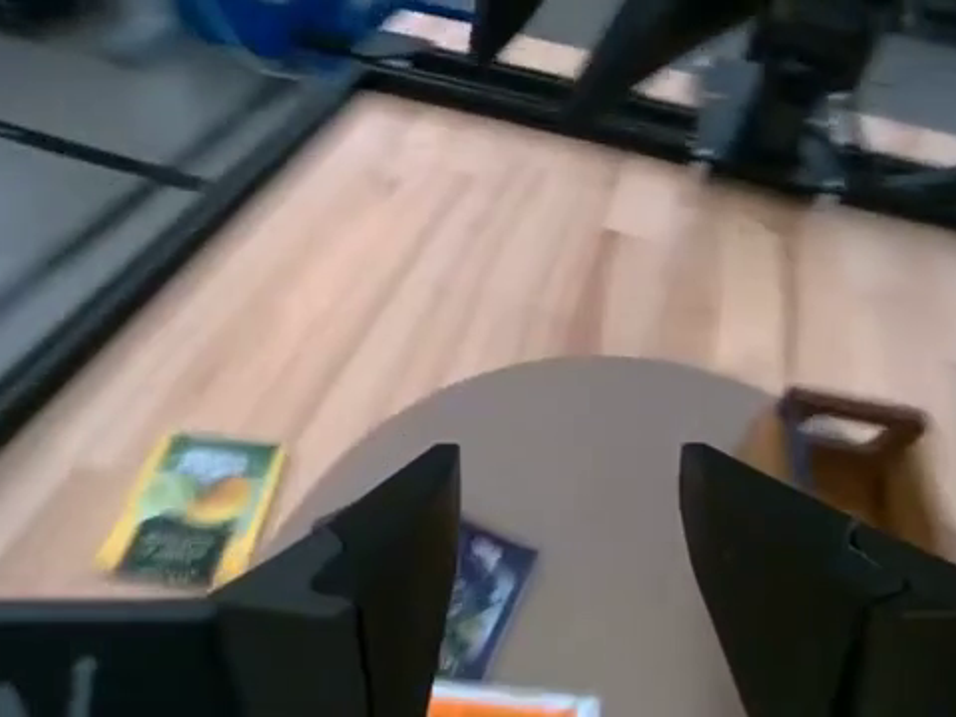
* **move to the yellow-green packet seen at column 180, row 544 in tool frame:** left 163 mm, then down 121 mm, then forward 148 mm
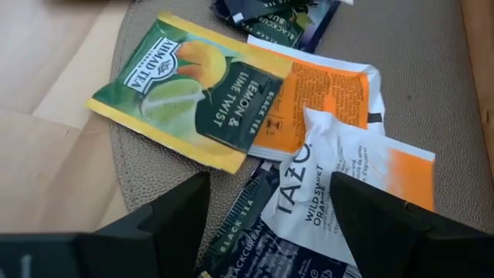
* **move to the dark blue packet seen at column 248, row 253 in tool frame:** left 10 mm, then down 20 mm, then back 19 mm
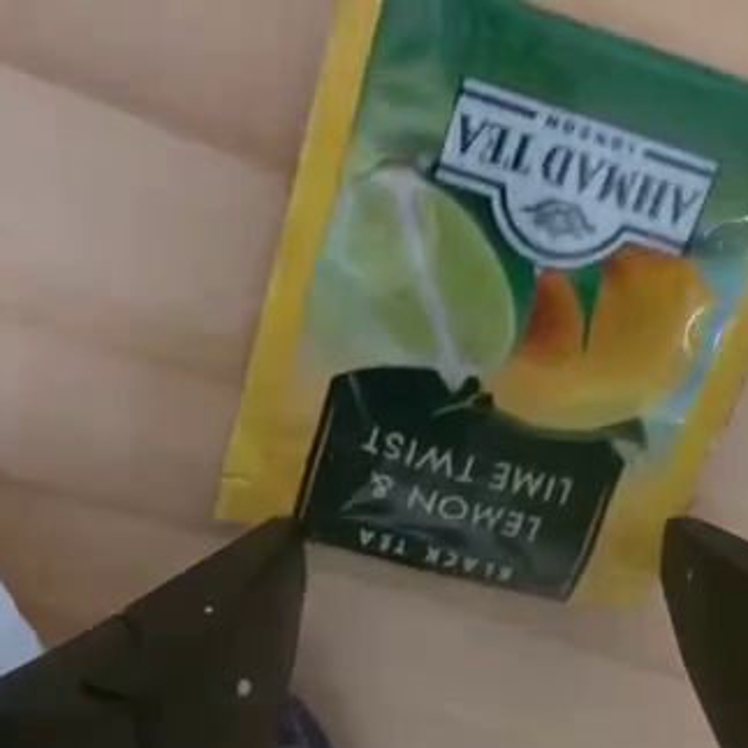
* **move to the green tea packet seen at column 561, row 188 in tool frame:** right 8 mm, then up 50 mm, then forward 5 mm
